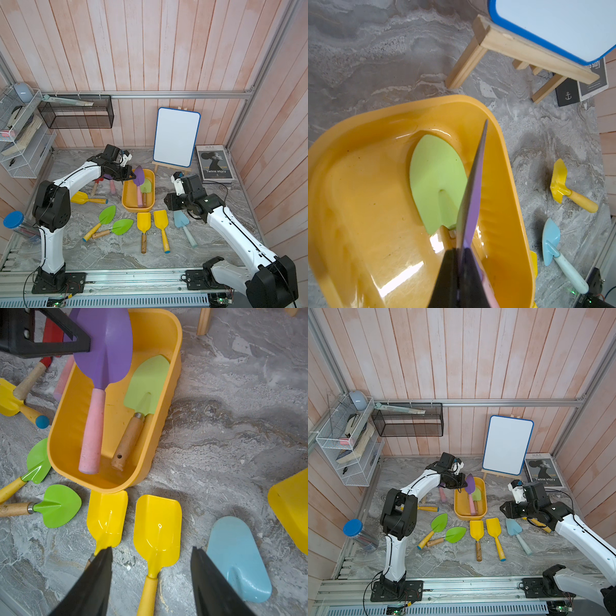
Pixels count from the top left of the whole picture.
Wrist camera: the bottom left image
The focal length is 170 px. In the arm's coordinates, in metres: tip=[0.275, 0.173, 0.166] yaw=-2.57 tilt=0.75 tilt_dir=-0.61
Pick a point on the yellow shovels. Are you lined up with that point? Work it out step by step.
Yellow shovels: pixel (157, 529)
Spot straight below the gripper: (191, 524)
Error right in the image: about -0.046 m
Error up in the image: about -0.007 m
Image right, in the arm's axes = (cos(yaw), sin(yaw)) = (cos(-2.57), sin(-2.57)) = (-0.841, -0.541)
Image up, in the arm's axes = (-sin(yaw), cos(yaw)) = (0.541, -0.841)
Move = error right * image right + error up * image up = -0.046 * (-0.841, -0.541) + (-0.007) * (0.541, -0.841) = (0.035, 0.031) m
Goal = tip + move = (0.275, 0.173) + (0.035, 0.031) = (0.310, 0.204) m
Length of the move = sqrt(0.035^2 + 0.031^2) = 0.047 m
Lined up (within 0.02 m)? 0.047 >= 0.02, so no
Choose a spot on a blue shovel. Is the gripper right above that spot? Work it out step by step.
Blue shovel: pixel (235, 556)
Spot straight below the gripper: (191, 524)
Error right in the image: about 0.053 m
Error up in the image: about -0.030 m
Image right, in the arm's axes = (cos(yaw), sin(yaw)) = (cos(-2.57), sin(-2.57)) = (-0.841, -0.541)
Image up, in the arm's axes = (-sin(yaw), cos(yaw)) = (0.541, -0.841)
Move = error right * image right + error up * image up = 0.053 * (-0.841, -0.541) + (-0.030) * (0.541, -0.841) = (-0.061, -0.003) m
Goal = tip + move = (0.275, 0.173) + (-0.061, -0.003) = (0.214, 0.170) m
Length of the move = sqrt((-0.061)^2 + (-0.003)^2) = 0.061 m
Lined up (within 0.02 m)? 0.061 >= 0.02, so no
